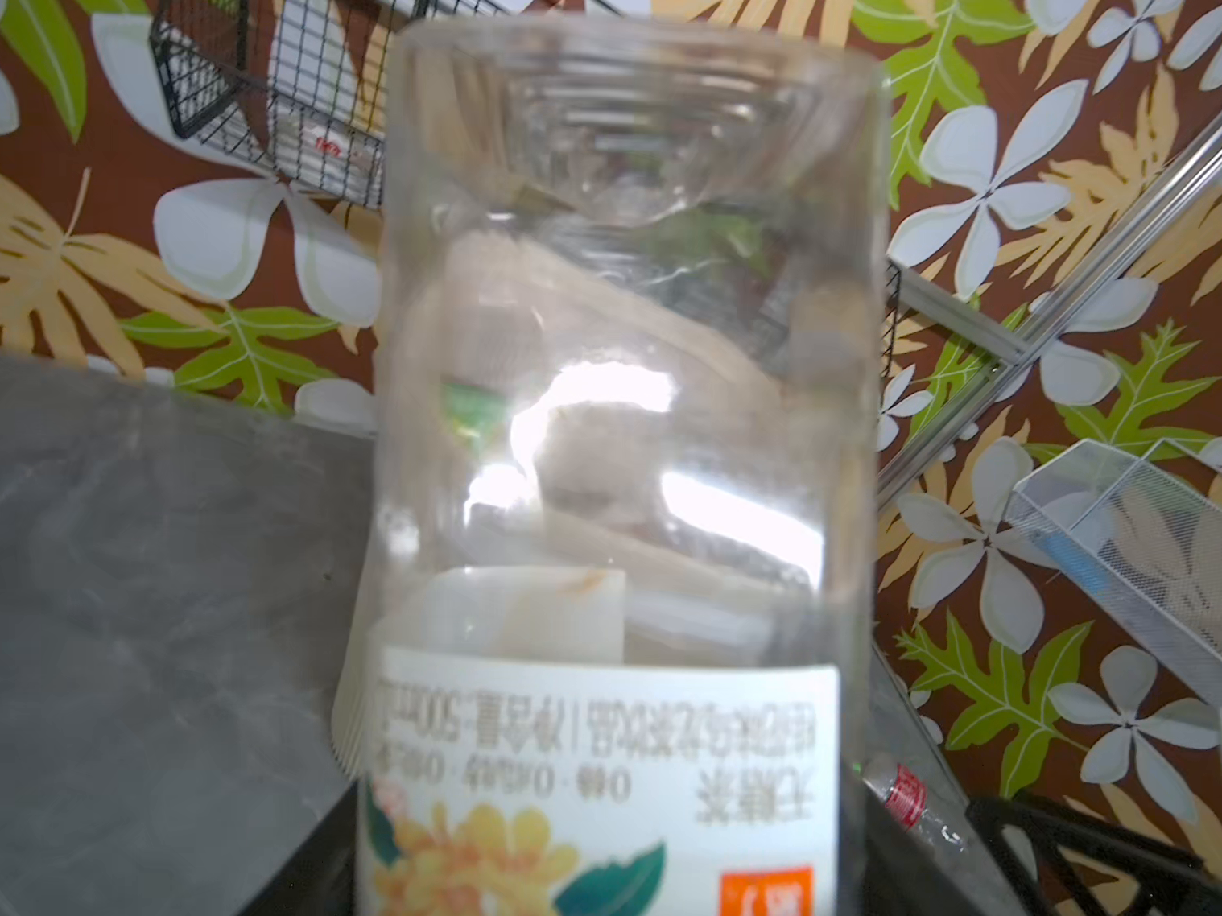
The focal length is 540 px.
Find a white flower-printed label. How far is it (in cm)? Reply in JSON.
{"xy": [584, 798], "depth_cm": 5.5}
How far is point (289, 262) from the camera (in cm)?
50.2
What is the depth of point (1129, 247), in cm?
66.2
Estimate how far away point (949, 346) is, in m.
0.734
